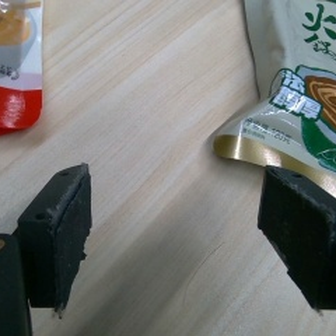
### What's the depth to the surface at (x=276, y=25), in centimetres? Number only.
16.2

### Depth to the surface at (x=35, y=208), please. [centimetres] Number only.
7.0

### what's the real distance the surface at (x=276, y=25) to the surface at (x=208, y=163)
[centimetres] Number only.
8.4

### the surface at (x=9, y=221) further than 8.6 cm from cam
Yes

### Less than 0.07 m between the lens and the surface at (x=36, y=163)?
No

